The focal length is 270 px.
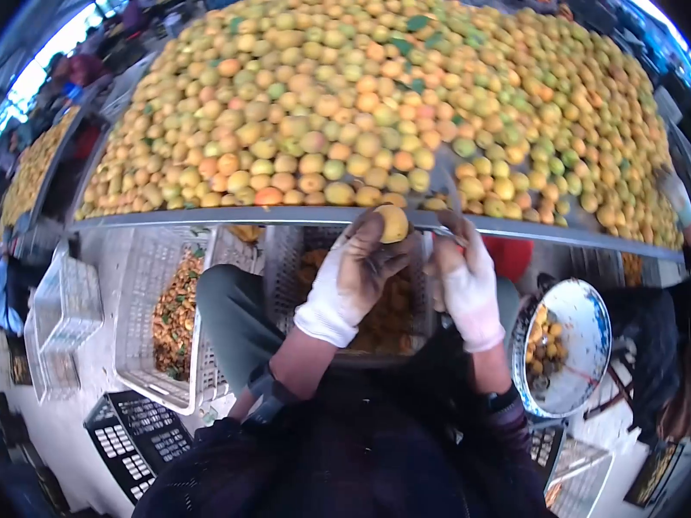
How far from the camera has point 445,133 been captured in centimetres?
45.2

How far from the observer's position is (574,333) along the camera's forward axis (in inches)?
20.02

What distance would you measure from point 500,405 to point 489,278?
0.151 m

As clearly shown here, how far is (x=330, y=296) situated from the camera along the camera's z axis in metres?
0.259

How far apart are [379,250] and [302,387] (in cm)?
18.2

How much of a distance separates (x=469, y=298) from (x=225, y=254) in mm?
636

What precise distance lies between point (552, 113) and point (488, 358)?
581 millimetres

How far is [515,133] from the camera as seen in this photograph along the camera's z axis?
1.356 feet

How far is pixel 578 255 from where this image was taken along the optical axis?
71.3cm

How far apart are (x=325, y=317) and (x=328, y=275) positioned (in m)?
0.042

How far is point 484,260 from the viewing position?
0.793ft

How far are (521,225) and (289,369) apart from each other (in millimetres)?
414

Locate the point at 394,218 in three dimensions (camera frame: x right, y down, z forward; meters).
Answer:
(0.050, -0.042, 0.269)

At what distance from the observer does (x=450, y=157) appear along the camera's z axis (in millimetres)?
503

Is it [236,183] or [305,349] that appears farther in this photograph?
[236,183]

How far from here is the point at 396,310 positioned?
26.42 inches

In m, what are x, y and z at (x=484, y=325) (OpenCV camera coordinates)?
(0.138, 0.065, 0.230)

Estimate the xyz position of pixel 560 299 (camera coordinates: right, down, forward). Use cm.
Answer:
(59.2, 11.0, 54.4)

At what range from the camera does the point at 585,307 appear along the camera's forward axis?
1.490ft
